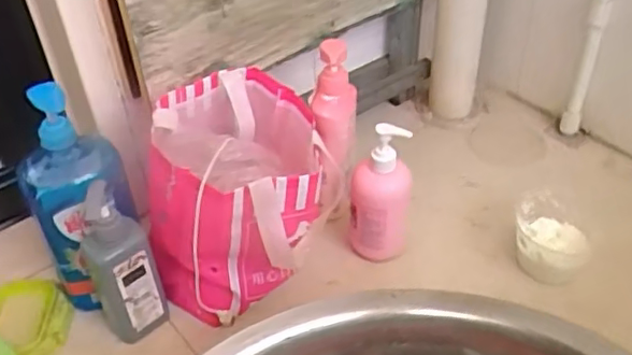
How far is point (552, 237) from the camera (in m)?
0.801
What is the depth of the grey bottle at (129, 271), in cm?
74.6
